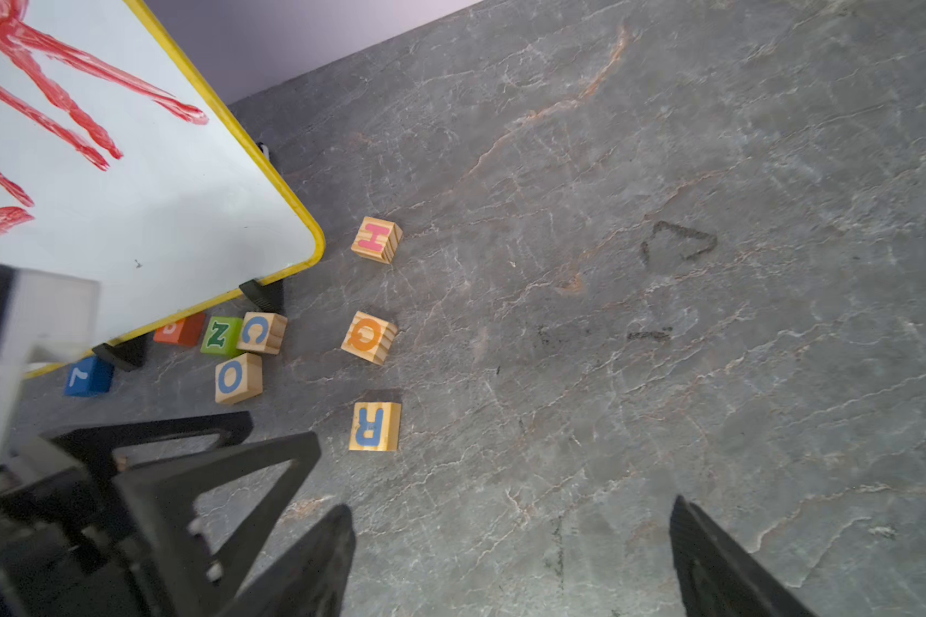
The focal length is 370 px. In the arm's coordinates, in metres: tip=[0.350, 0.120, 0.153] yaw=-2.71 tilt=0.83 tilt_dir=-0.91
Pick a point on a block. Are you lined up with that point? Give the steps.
Block: at (375, 423)
Where the gripper would land, going straight down: (568, 488)
Error right in the picture ≈ -0.129 m
Error up in the picture ≈ 0.036 m
Picture right, in the arm's axes = (cos(yaw), sin(yaw)) = (cos(-2.71), sin(-2.71)) = (-0.908, -0.418)
Picture up, in the arm's axes = (-sin(yaw), cos(yaw)) = (0.418, -0.908)
Move = error right × picture right + error up × picture up = -0.129 × (-0.908, -0.418) + 0.036 × (0.418, -0.908) = (0.132, 0.021) m
New position = tip + move = (0.350, 0.120) + (0.132, 0.021) = (0.482, 0.141) m
Length of the move = √(0.132² + 0.021²) = 0.134 m
Lined up (within 0.02 m)? 0.134 ≥ 0.02, so no
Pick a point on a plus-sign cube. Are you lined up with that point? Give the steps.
Plus-sign cube: at (379, 237)
Where the gripper would land, going straight down: (568, 488)
Error right in the picture ≈ -0.142 m
Error up in the picture ≈ 0.171 m
Picture right, in the arm's axes = (cos(yaw), sin(yaw)) = (cos(-2.71), sin(-2.71)) = (-0.908, -0.418)
Picture up, in the arm's axes = (-sin(yaw), cos(yaw)) = (0.418, -0.908)
Move = error right × picture right + error up × picture up = -0.142 × (-0.908, -0.418) + 0.171 × (0.418, -0.908) = (0.200, -0.096) m
New position = tip + move = (0.350, 0.120) + (0.200, -0.096) = (0.550, 0.024) m
Length of the move = √(0.200² + (-0.096)²) = 0.222 m
Lined up (within 0.02 m)? 0.222 ≥ 0.02, so no
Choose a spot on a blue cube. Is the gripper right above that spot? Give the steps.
Blue cube: at (88, 382)
Where the gripper would land, going straight down: (568, 488)
Error right in the picture ≈ -0.411 m
Error up in the picture ≈ 0.070 m
Picture right, in the arm's axes = (cos(yaw), sin(yaw)) = (cos(-2.71), sin(-2.71)) = (-0.908, -0.418)
Picture up, in the arm's axes = (-sin(yaw), cos(yaw)) = (0.418, -0.908)
Move = error right × picture right + error up × picture up = -0.411 × (-0.908, -0.418) + 0.070 × (0.418, -0.908) = (0.402, 0.108) m
New position = tip + move = (0.350, 0.120) + (0.402, 0.108) = (0.752, 0.228) m
Length of the move = √(0.402² + 0.108²) = 0.416 m
Lined up (within 0.02 m)? 0.416 ≥ 0.02, so no
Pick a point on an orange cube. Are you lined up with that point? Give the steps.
Orange cube: at (182, 332)
Where the gripper would land, going straight down: (568, 488)
Error right in the picture ≈ -0.322 m
Error up in the picture ≈ 0.107 m
Picture right, in the arm's axes = (cos(yaw), sin(yaw)) = (cos(-2.71), sin(-2.71)) = (-0.908, -0.418)
Picture up, in the arm's axes = (-sin(yaw), cos(yaw)) = (0.418, -0.908)
Move = error right × picture right + error up × picture up = -0.322 × (-0.908, -0.418) + 0.107 × (0.418, -0.908) = (0.337, 0.037) m
New position = tip + move = (0.350, 0.120) + (0.337, 0.037) = (0.687, 0.157) m
Length of the move = √(0.337² + 0.037²) = 0.339 m
Lined up (within 0.02 m)? 0.339 ≥ 0.02, so no
